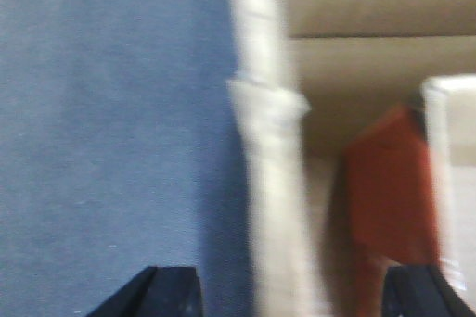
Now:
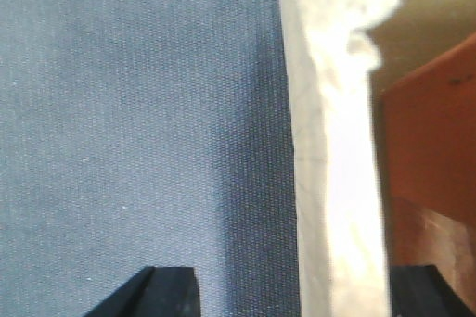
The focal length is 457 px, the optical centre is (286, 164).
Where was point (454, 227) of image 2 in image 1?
[379, 262]
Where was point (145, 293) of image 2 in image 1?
on the gripper
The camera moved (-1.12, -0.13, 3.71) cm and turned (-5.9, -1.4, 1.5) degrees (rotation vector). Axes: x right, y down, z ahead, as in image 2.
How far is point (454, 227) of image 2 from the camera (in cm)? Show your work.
In image 1: (379, 262)
Lens distortion: small
With the camera's turn undone = (379, 262) rotated by (5.9, 1.4, -1.5) degrees = (391, 211)
Shift in x = 391 - 454 = -63 px
Pixels from centre = 391 - 286 = 105 px
Depth = (focal length · move right - pixels from centre · move ahead) / shift = (457 · (-1.12) - 105 · 3.71) / (-63) = (-511.84 - 389.55) / (-63) = -901.39 / (-63) = 14.3 cm
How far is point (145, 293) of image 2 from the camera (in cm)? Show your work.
In image 1: it moves with the camera, so can't triangulate
Estimated depth ≈ 9.9 cm
